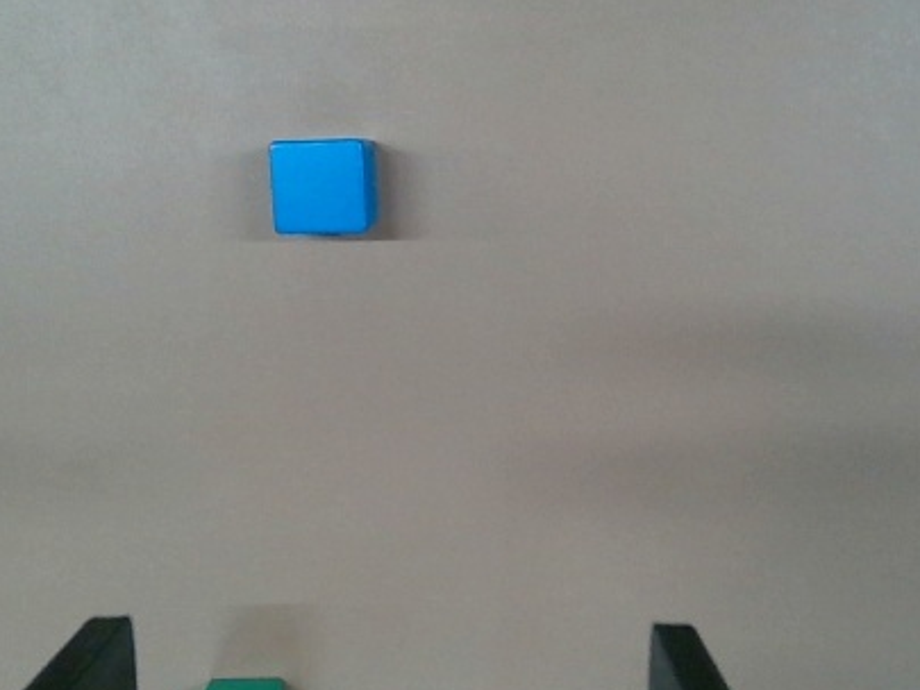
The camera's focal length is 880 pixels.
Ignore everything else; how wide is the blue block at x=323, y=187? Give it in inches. 2 inches.
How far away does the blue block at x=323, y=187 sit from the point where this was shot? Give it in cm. 46 centimetres.
